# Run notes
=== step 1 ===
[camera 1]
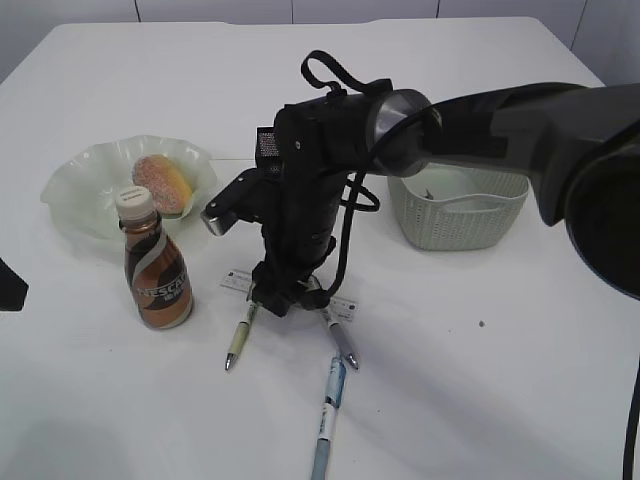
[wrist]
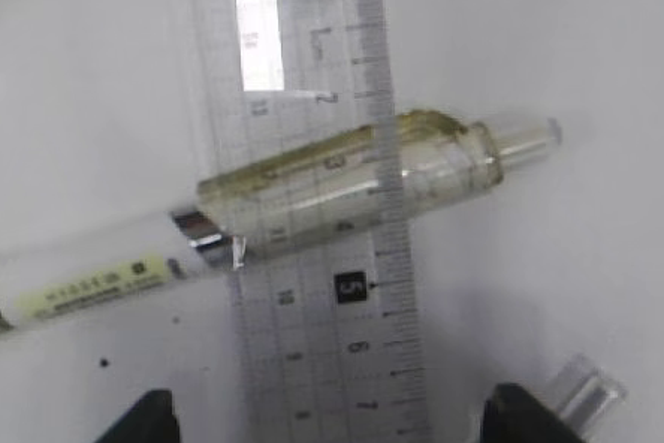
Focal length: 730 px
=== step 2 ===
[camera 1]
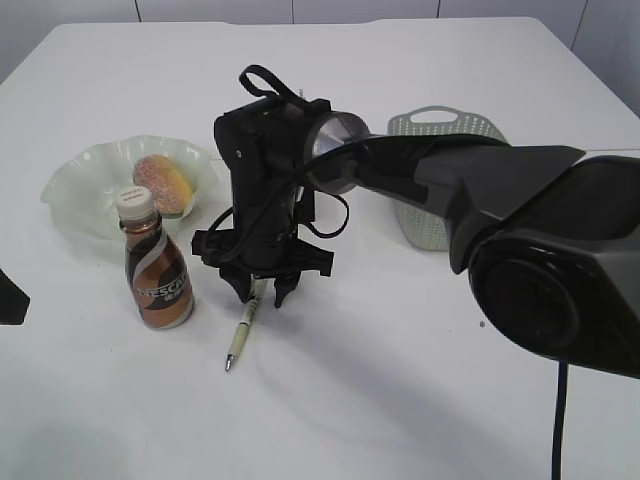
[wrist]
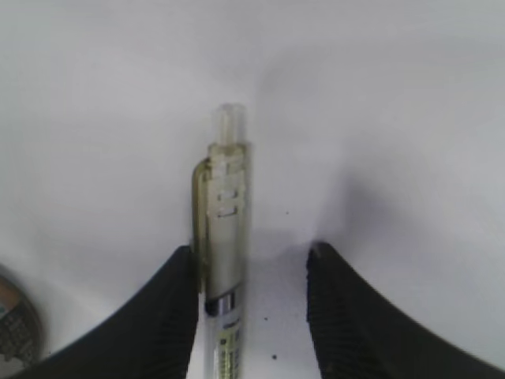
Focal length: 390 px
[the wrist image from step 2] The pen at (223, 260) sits 1.1 centimeters from the gripper's fingertips.
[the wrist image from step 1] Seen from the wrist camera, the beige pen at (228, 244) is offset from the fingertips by 1.6 centimeters left.
